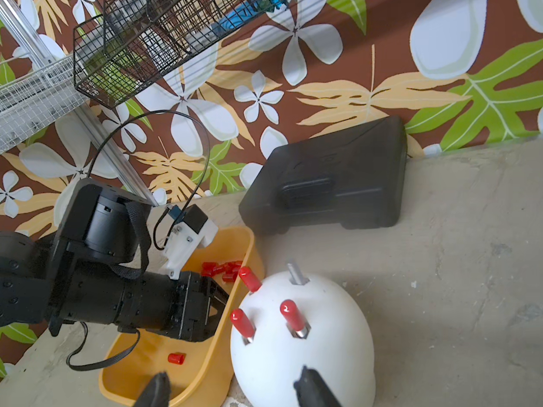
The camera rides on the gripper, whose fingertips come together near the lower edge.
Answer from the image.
What's the along-axis gap between the gripper tips and the yellow tray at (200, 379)? A rough figure will do. Don't use digits.
Answer: twelve centimetres
From the jaws, how far left or right is the yellow tray? A rough figure will do. Don't use digits.
Answer: three centimetres left
Side of the white ball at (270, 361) with respect to the end effector: left or right?
Answer: right
Would the hand remain short of the white ball following a 16 centimetres forward move along its axis?
Answer: no
